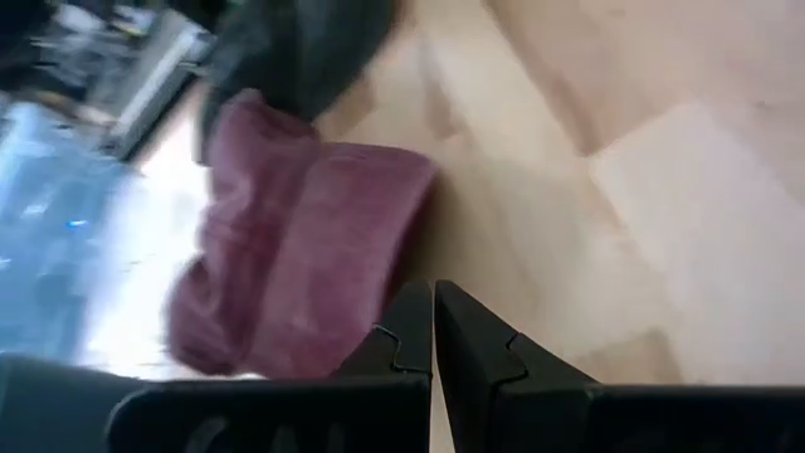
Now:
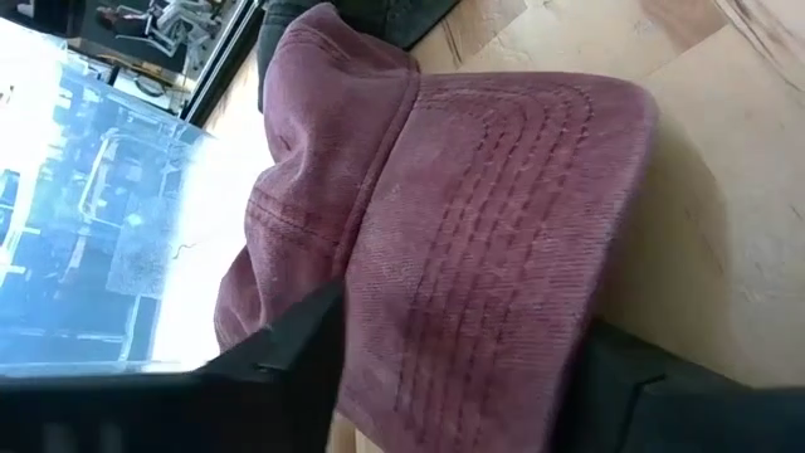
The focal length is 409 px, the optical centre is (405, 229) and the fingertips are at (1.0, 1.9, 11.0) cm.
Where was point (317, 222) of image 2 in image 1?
[255, 235]
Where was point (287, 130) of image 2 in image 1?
[230, 178]
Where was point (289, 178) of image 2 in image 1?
[236, 209]
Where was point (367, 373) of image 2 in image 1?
[287, 323]
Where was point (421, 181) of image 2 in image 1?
[319, 210]
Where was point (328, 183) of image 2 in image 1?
[263, 212]
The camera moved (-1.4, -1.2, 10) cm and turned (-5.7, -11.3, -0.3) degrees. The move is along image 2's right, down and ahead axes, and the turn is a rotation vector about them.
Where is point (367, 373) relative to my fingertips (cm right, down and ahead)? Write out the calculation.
Match in image 1: (287, 323)
Lens distortion: small
Without the rotation = (287, 323) rotated by (5.7, 11.3, 0.3) degrees = (372, 278)
Disparity in y = 278 − 373 = -95 px
Pixels from centre = 278 − 229 = 49 px
Depth = (focal length × move down − pixels from centre × move ahead) / disparity = (409 × (-1.2) − 49 × 10) / (-95) = (-490.8 − 490) / (-95) = -980.8 / (-95) = 10.3 cm
Right of the camera = (x − centre x) × depth / focal length = (367 − 405) × 10.3 / 409 = -1.0 cm
Down from the camera = (y − centre y) × depth / focal length = (373 − 229) × 10.3 / 409 = 3.6 cm
From the fingertips = (right, down, depth) − fingertips = (-1.0, 3.6, 10.3) − (1.0, 1.9, 11.0) = (-2.0, 1.7, -0.7) cm
Between the fingers? maybe
